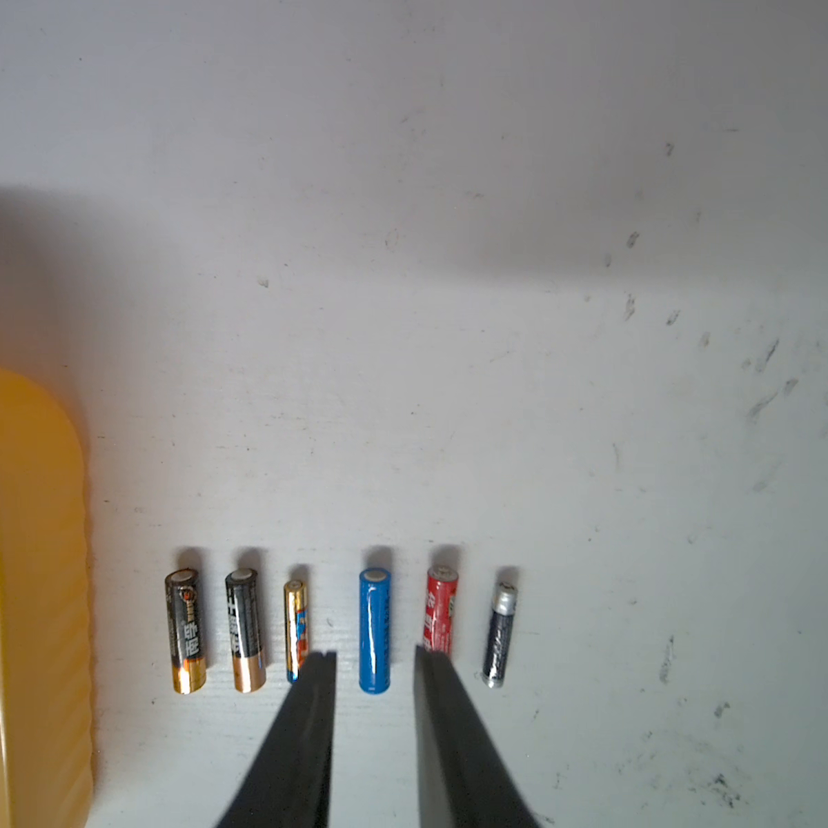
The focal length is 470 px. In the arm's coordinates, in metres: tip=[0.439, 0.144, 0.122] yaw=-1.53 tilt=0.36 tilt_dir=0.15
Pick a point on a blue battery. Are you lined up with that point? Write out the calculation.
Blue battery: at (375, 579)
Spot straight below the gripper: (378, 509)
Gap right in the picture ≈ -0.001 m
Gap up in the picture ≈ -0.025 m
Picture right, in the arm's axes = (cos(yaw), sin(yaw)) = (cos(-1.53), sin(-1.53)) = (0.041, -0.999)
Picture up, in the arm's axes = (-sin(yaw), cos(yaw)) = (0.999, 0.041)
Move = gap right × picture right + gap up × picture up = -0.001 × (0.041, -0.999) + (-0.025) × (0.999, 0.041) = (-0.025, 0.000) m
New position = tip + move = (0.439, 0.144) + (-0.025, 0.000) = (0.414, 0.144) m
Length of the move = √((-0.025)² + 0.000²) = 0.025 m
Lined up (within 0.02 m)? 0.025 ≥ 0.02, so no
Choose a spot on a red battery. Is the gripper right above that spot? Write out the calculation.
Red battery: at (439, 605)
Spot straight below the gripper: (378, 509)
Gap right in the picture ≈ 0.027 m
Gap up in the picture ≈ -0.034 m
Picture right, in the arm's axes = (cos(yaw), sin(yaw)) = (cos(-1.53), sin(-1.53)) = (0.041, -0.999)
Picture up, in the arm's axes = (-sin(yaw), cos(yaw)) = (0.999, 0.041)
Move = gap right × picture right + gap up × picture up = 0.027 × (0.041, -0.999) + (-0.034) × (0.999, 0.041) = (-0.033, -0.028) m
New position = tip + move = (0.439, 0.144) + (-0.033, -0.028) = (0.406, 0.116) m
Length of the move = √((-0.033)² + (-0.028)²) = 0.043 m
Lined up (within 0.02 m)? 0.043 ≥ 0.02, so no
